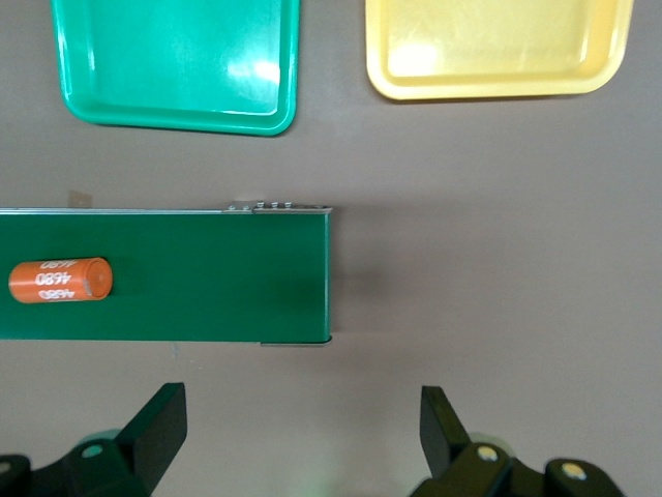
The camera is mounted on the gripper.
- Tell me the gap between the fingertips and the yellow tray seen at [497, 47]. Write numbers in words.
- Four hundred thirty-two millimetres.
